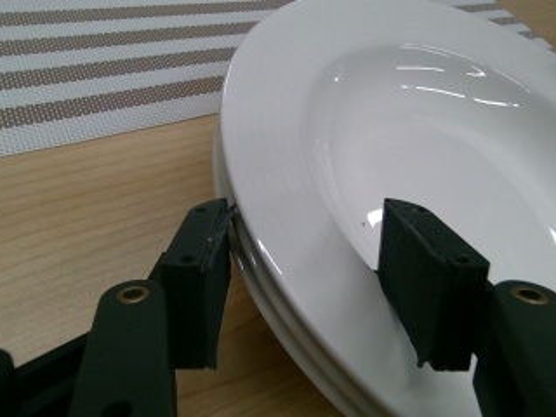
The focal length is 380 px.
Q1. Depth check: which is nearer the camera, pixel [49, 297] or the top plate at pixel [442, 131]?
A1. pixel [49, 297]

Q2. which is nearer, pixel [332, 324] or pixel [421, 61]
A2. pixel [332, 324]

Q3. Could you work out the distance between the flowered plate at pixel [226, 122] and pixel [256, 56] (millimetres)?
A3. no flowered plate visible

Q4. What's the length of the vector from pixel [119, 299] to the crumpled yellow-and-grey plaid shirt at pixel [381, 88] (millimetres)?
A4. not in frame

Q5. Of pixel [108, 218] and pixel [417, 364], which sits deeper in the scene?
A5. pixel [108, 218]

